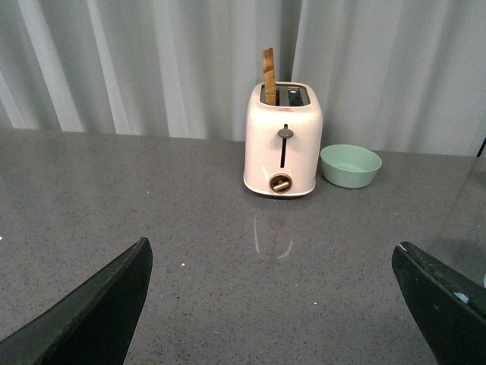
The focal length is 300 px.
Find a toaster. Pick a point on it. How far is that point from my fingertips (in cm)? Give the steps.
Where the fingertips would meet: pixel (269, 250), depth ≈ 10.2 cm
Toaster: pixel (284, 132), depth ≈ 46.8 cm
Ahead = object depth − fingertip depth = 46.8 − 10.2 = 36.6 cm
Right of the fingertips ≈ 5.5 cm
Down from the fingertips ≈ -10.5 cm
Total distance = √(ahead² + right² + down²) = √(36.6² + 5.5² + (-10.5)²) = 38.5 cm
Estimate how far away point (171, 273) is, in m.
0.408
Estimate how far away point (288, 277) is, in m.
0.404
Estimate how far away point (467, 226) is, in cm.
50.6
